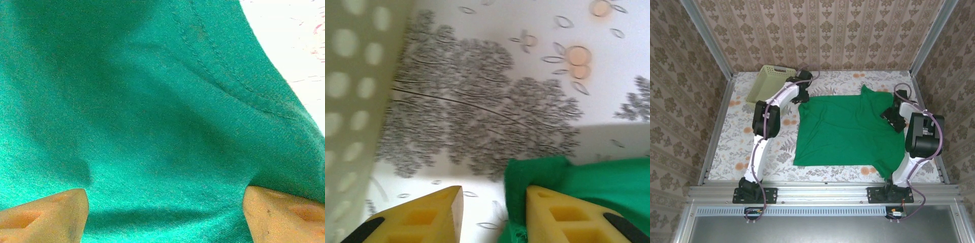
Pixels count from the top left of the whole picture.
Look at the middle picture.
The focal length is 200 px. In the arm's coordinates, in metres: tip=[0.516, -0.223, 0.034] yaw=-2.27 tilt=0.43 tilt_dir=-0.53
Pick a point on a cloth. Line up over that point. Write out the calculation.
Cloth: at (609, 177)
Spot straight below the gripper: (494, 184)
Error right in the picture ≈ 0.055 m
Error up in the picture ≈ 0.006 m
Picture right, in the arm's axes = (cos(yaw), sin(yaw)) = (cos(-2.27), sin(-2.27)) = (-0.644, -0.765)
Picture up, in the arm's axes = (-sin(yaw), cos(yaw)) = (0.765, -0.644)
Move = error right × picture right + error up × picture up = 0.055 × (-0.644, -0.765) + 0.006 × (0.765, -0.644) = (-0.031, -0.046) m
Target = tip + move = (0.516, -0.223) + (-0.031, -0.046) = (0.485, -0.269) m
Distance to move = √((-0.031)² + (-0.046)²) = 0.055 m
Lined up to begin with (within 0.02 m)? 0.055 ≥ 0.02, so no
